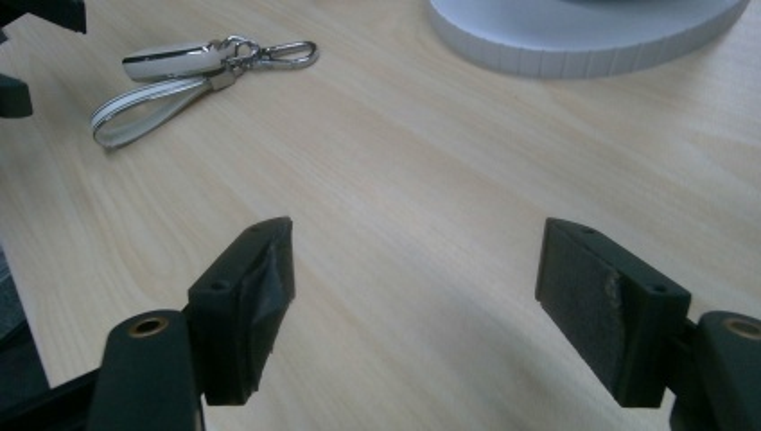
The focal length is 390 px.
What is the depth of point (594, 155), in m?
0.17
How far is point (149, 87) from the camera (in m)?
0.23
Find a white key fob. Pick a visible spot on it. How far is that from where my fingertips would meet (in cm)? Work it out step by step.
Where the fingertips would meet: at (410, 238), depth ≈ 11.2 cm
White key fob: at (178, 60), depth ≈ 23.0 cm
Ahead = object depth − fingertip depth = 23.0 − 11.2 = 11.8 cm
Right of the fingertips ≈ -12.8 cm
Down from the fingertips ≈ -9.8 cm
Total distance = √(ahead² + right² + down²) = √(11.8² + (-12.8)² + (-9.8)²) = 20.0 cm
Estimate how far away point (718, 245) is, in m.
0.14
